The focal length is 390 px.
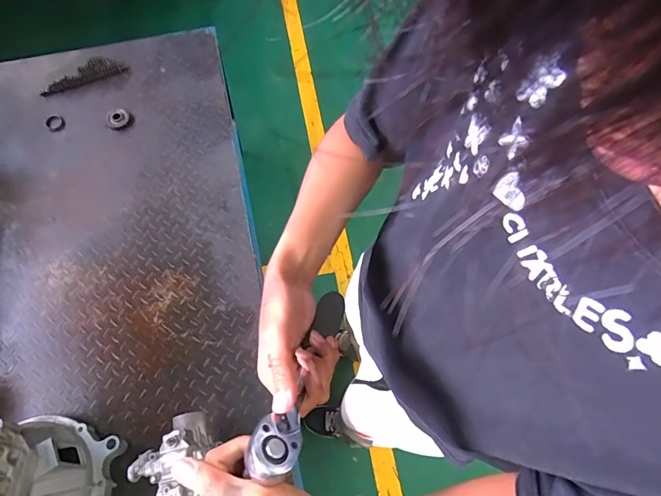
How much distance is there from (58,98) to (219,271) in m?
0.815

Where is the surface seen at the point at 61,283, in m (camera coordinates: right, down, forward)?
(-0.693, 0.092, 0.946)

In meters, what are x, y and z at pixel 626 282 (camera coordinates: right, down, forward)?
(0.161, 0.019, 0.235)

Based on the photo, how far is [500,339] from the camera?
34.3cm

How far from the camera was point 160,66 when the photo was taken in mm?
1232

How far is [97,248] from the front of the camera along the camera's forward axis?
988 mm

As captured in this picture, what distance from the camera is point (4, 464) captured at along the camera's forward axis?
23.38 inches

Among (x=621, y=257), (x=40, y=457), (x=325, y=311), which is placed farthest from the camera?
(x=40, y=457)

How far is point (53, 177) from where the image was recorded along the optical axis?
107.0 cm

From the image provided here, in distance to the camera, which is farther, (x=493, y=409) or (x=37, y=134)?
(x=37, y=134)

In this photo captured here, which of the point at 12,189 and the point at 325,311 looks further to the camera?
the point at 12,189

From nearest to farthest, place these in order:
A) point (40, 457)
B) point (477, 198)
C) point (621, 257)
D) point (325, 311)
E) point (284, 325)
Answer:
point (621, 257)
point (477, 198)
point (284, 325)
point (325, 311)
point (40, 457)

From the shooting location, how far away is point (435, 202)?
1.274 feet

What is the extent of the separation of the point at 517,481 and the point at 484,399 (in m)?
0.087

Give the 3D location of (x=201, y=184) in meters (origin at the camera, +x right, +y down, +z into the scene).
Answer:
(-0.358, -0.175, 1.052)

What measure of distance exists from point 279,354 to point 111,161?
1.005 m

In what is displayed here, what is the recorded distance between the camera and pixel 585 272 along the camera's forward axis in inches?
9.88

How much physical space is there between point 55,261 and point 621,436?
115.8 cm

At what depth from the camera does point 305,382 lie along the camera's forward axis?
35.8 centimetres

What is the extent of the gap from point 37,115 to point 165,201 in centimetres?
52.6

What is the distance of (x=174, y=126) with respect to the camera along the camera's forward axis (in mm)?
1126

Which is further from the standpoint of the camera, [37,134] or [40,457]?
[37,134]

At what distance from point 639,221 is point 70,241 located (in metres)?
1.169
